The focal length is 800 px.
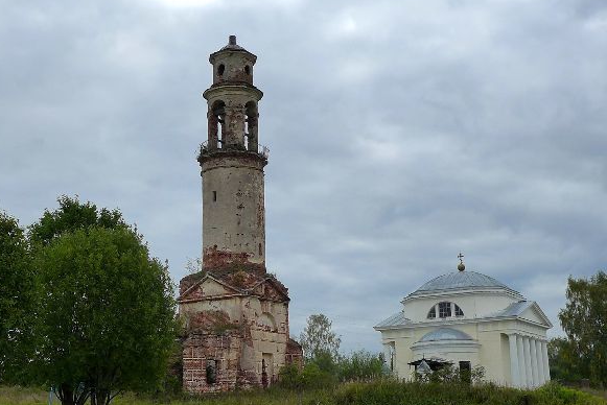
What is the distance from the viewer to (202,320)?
40.8m

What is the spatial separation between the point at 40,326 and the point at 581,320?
5529 cm

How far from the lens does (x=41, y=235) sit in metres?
37.1

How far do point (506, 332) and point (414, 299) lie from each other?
284 inches

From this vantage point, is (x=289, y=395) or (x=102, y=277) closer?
(x=102, y=277)

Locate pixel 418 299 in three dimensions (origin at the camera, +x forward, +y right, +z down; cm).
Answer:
(5741, 823, 693)

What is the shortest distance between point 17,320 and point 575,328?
5724 cm

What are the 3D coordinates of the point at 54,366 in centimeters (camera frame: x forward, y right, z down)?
(2394, -741, 489)

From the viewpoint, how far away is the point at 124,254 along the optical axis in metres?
25.0

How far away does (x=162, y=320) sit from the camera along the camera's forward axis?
2522 centimetres

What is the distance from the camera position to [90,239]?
25.4m

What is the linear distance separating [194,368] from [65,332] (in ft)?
55.3

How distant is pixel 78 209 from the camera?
38.2 metres

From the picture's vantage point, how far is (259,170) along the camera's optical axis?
4294 centimetres

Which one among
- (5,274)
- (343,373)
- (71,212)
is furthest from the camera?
(343,373)

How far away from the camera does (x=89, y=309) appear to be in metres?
24.1

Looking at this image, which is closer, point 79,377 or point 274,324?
point 79,377

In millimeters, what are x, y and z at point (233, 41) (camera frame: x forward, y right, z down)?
(44203, -3929, -9027)

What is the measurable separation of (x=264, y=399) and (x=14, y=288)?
17910mm

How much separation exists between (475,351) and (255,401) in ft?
64.0

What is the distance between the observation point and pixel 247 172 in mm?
42480

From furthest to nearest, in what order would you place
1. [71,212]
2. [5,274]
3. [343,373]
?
[343,373] → [71,212] → [5,274]

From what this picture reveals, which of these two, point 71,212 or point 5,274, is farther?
point 71,212
